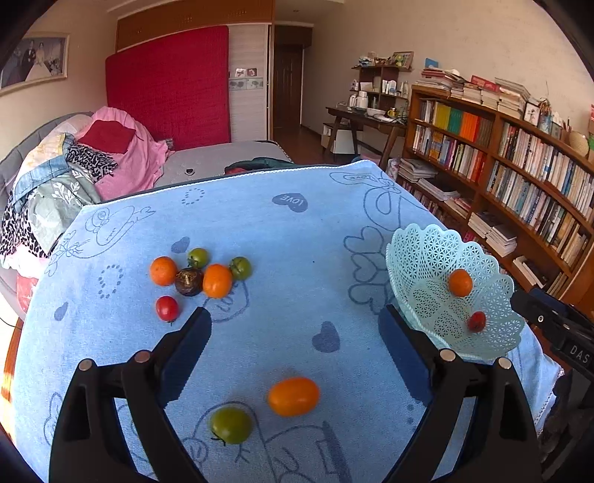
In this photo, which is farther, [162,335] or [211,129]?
[211,129]

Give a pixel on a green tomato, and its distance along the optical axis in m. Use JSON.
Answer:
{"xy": [231, 424], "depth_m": 0.135}

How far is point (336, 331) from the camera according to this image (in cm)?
23.9

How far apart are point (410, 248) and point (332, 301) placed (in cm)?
13.5

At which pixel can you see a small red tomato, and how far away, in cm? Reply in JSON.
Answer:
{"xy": [167, 308], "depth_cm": 22.1}

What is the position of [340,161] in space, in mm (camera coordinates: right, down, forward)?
(620, -1126, 2883)

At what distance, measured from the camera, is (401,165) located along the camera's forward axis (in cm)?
170.9

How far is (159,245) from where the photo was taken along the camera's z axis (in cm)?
32.2

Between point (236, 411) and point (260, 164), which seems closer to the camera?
point (236, 411)

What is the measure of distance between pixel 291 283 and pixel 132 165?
1.50m

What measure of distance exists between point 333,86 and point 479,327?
4.04 m

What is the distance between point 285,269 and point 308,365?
134 mm

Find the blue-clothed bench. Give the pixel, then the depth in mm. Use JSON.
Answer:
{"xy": [282, 230], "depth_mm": 366}

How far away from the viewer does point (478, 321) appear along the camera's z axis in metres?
0.20

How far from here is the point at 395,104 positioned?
75.19 inches

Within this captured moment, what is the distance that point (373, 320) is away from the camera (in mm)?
248

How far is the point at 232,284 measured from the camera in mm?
282

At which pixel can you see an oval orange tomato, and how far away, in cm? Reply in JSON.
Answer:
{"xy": [293, 396], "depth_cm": 15.8}

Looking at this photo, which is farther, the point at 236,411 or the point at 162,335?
the point at 162,335

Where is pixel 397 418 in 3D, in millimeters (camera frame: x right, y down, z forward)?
(100, 168, 159)

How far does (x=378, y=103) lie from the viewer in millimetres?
1919
